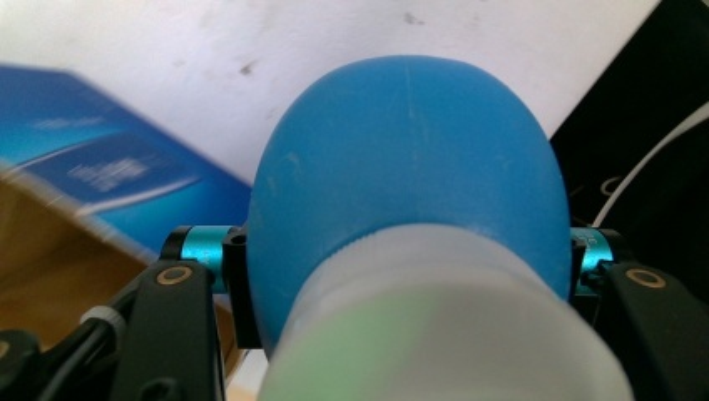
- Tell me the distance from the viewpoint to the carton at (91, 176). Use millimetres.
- Around 210 mm.
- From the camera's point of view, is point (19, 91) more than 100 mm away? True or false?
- True
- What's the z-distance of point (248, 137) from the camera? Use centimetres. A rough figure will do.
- Approximately 33 cm.
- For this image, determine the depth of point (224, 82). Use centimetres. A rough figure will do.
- Maybe 32 cm.
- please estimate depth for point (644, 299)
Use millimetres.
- Estimated at 78 mm.
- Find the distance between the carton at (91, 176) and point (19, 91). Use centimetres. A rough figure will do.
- roughly 11 cm
